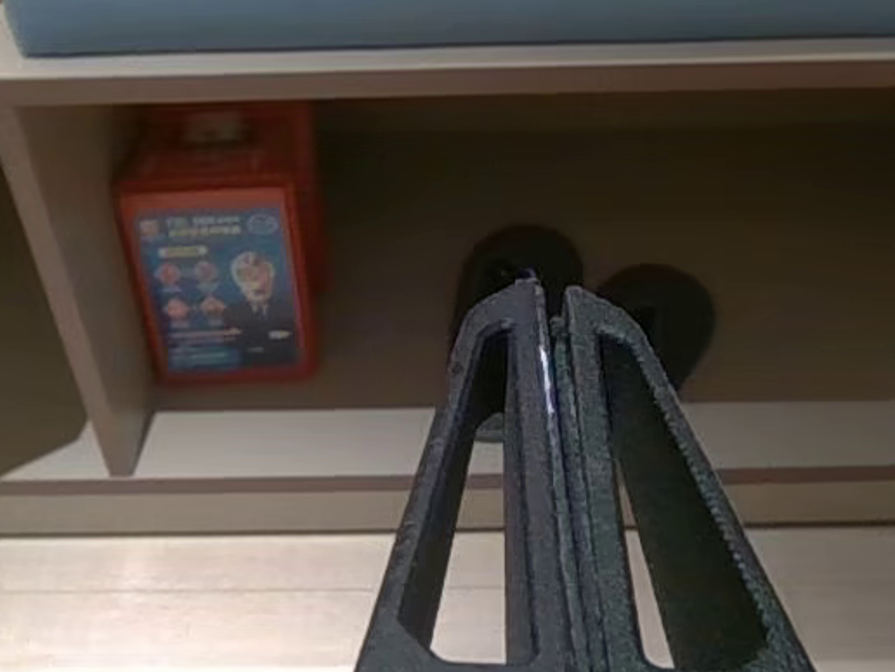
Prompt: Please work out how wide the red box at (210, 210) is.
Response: 14.2 cm.

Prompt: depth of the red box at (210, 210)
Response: 87.2 cm.

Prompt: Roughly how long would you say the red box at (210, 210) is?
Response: 20.0 cm.

